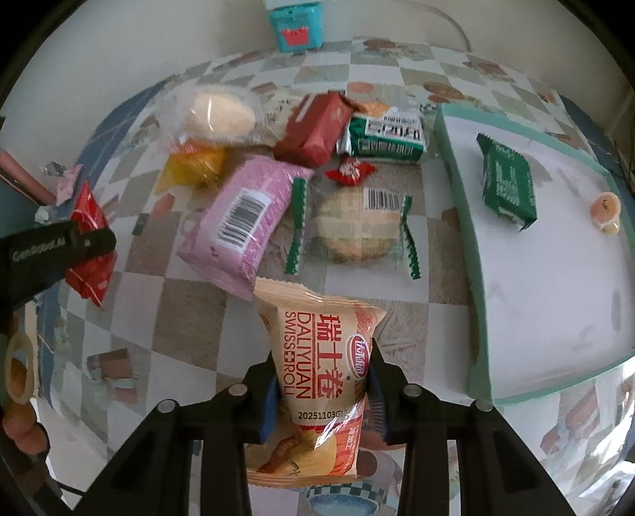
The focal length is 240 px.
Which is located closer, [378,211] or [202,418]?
[202,418]

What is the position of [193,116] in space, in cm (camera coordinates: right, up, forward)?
(-8.6, 10.9, 11.9)

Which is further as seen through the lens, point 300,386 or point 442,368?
point 442,368

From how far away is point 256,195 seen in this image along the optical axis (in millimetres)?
135

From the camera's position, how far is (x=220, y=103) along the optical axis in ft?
0.404

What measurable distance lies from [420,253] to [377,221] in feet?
0.125

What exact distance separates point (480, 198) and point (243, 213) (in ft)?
0.554

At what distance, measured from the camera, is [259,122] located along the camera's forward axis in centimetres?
14.6

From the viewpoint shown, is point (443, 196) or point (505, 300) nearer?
point (505, 300)

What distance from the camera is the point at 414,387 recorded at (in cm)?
7.6

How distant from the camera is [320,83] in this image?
214 mm

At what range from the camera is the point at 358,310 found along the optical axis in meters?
0.105

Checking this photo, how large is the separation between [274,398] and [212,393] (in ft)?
0.274

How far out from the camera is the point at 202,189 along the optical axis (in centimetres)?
18.7

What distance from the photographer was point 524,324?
123 mm

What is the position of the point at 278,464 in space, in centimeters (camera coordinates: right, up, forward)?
(-1.8, -7.8, 8.0)

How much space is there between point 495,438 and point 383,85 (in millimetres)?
308
